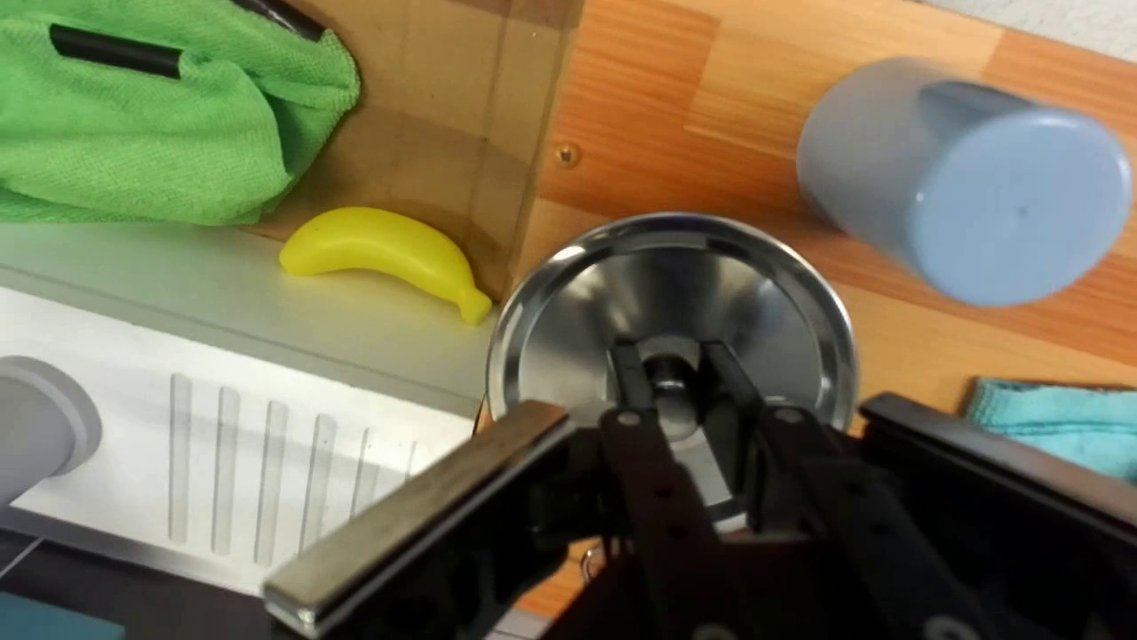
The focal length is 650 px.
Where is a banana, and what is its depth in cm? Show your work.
Pixel: (383, 252)
Edge pixels: (295, 230), (474, 280)
Span in pixels = √((474 - 295)² + (280 - 230)²) = 186 px
Real span ≈ 8.4 cm
Distance from the camera = focal length · real span / span in pixels = 650 · 8.4 / 186 = 29.4 cm
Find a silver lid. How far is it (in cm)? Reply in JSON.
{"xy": [685, 280], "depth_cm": 16.9}
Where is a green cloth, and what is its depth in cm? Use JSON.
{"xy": [160, 134], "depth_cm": 25.6}
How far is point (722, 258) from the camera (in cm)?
16.7
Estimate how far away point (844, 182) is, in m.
0.150
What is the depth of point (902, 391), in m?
0.215
